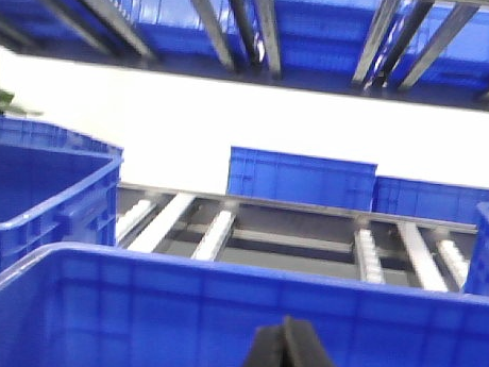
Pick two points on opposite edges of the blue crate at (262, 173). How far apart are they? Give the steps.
Actual size ≈ 33.4 cm
Edges: (229, 170), (372, 187)
Size in pixels = √((372 − 229)² + (187 − 170)²) = 144 px
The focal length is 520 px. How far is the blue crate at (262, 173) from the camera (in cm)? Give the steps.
Distance from the camera = focal length × actual size ÷ size in pixels = 520 × 33.4 ÷ 144 = 120.6 cm
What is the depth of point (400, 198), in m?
1.37
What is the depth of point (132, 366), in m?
0.48
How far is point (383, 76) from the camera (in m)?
1.43
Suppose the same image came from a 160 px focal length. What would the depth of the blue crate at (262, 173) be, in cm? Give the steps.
Distance from the camera = focal length × actual size ÷ size in pixels = 160 × 33.4 ÷ 144 = 37.1 cm
